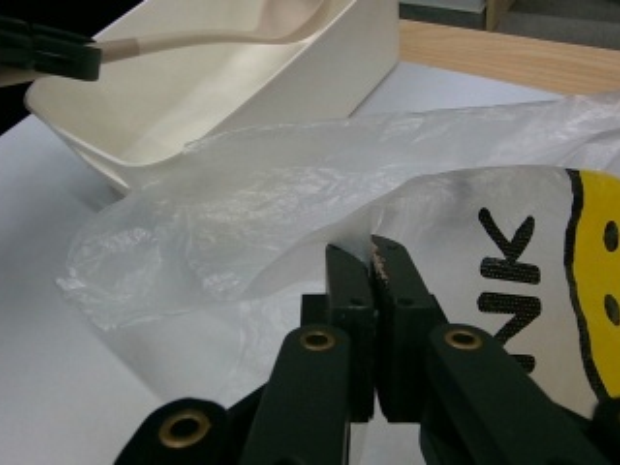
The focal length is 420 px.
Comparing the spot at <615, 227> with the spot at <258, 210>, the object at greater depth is the spot at <258, 210>.
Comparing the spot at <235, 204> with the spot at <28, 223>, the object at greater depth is the spot at <28, 223>.
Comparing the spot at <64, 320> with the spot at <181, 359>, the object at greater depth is the spot at <64, 320>.
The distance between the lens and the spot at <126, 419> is 25.2cm.
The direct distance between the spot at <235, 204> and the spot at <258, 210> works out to 1.5cm.
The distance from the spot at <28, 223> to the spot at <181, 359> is 23.0cm.
